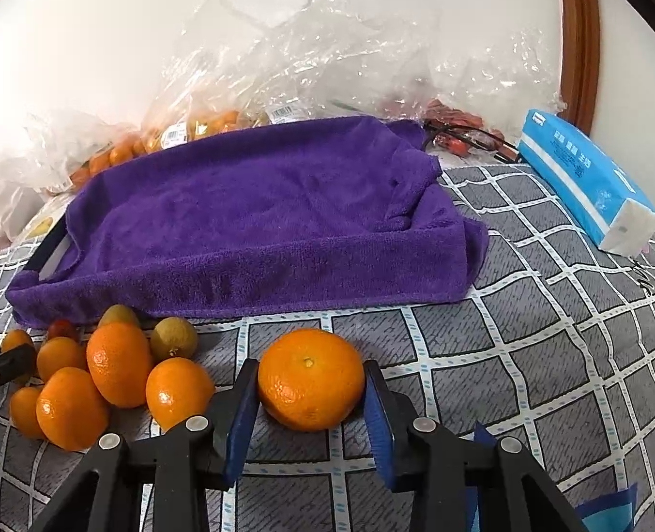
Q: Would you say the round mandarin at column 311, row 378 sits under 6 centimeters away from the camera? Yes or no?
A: no
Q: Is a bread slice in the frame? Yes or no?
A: no
